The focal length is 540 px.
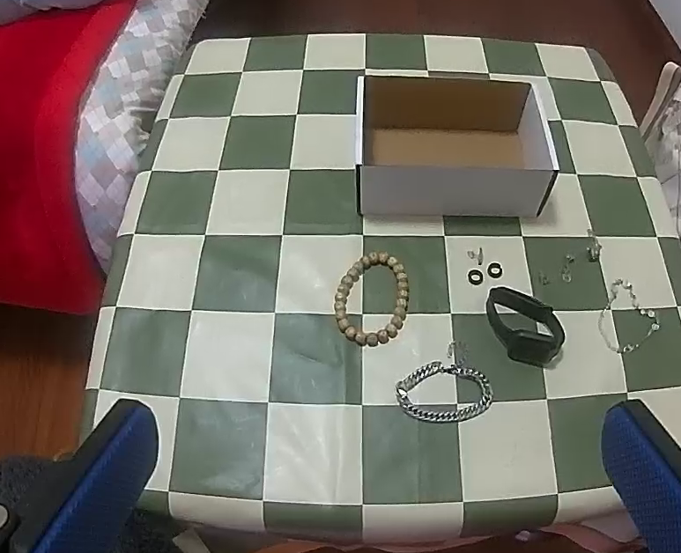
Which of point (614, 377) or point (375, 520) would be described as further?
point (614, 377)

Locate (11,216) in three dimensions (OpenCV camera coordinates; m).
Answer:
(-0.430, -0.071, 0.606)

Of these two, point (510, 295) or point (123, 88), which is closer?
point (510, 295)

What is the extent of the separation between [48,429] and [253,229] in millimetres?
639

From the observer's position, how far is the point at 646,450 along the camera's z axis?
8.8 centimetres

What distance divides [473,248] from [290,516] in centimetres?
28.6

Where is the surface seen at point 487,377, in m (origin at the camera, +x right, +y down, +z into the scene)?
(0.120, 0.084, 0.430)

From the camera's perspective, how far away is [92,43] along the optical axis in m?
0.606

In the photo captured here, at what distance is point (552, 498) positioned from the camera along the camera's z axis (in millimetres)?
375

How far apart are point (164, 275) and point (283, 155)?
0.177 meters

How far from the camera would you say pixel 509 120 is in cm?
54.4

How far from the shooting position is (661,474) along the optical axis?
8.1cm

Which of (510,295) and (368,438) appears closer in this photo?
(368,438)

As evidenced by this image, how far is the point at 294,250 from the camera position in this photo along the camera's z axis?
49.6 centimetres

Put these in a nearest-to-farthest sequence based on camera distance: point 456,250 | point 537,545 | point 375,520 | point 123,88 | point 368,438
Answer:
point 375,520 < point 368,438 < point 456,250 < point 123,88 < point 537,545

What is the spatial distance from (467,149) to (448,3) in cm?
111.7

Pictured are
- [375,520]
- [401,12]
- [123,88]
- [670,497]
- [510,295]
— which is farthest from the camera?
[401,12]

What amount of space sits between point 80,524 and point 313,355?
1.206 feet

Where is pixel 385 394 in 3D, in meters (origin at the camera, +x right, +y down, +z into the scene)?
(0.035, 0.095, 0.426)

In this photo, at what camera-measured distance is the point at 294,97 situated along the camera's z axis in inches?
23.55

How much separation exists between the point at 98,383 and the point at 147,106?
0.371m

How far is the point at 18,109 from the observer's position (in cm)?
54.3

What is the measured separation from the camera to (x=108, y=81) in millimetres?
598
